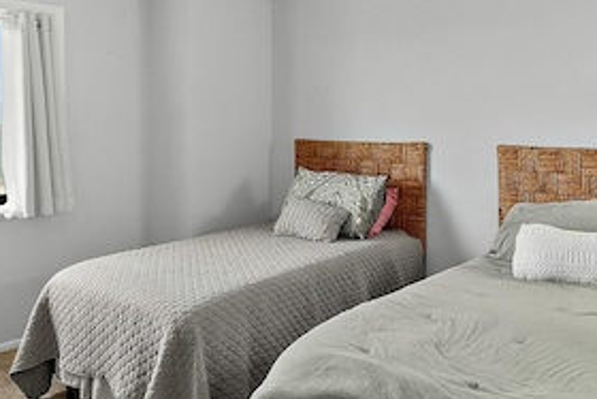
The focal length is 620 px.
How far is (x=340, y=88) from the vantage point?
423 cm

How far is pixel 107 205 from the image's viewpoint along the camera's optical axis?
4.15 metres

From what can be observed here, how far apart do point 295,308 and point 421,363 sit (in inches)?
42.5

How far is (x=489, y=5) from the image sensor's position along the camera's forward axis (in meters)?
3.50

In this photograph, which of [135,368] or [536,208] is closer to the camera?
[135,368]

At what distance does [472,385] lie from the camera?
1767 millimetres

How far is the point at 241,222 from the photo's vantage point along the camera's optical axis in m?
4.53

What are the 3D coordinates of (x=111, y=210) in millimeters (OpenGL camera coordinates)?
(-1269, -59, -4183)

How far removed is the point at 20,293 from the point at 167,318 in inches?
68.5

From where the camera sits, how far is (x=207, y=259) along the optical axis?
125 inches

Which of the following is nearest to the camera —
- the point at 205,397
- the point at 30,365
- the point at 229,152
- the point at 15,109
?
the point at 205,397

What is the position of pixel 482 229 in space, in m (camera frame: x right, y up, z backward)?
(1.07, -0.16, -3.69)

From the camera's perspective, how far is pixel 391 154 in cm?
400

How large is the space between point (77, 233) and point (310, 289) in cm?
179

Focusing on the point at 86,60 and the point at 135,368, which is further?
the point at 86,60

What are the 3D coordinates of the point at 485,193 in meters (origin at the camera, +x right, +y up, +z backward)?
(1.08, 0.05, -3.65)

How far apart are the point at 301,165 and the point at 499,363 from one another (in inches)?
108

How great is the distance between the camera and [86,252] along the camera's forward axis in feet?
13.3

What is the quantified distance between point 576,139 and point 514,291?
1.16 m

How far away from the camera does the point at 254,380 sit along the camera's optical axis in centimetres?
264

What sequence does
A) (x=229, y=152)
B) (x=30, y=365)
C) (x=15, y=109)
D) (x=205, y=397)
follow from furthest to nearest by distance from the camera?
(x=229, y=152) → (x=15, y=109) → (x=30, y=365) → (x=205, y=397)

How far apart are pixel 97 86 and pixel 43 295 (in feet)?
5.17

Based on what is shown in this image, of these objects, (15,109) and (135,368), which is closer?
(135,368)
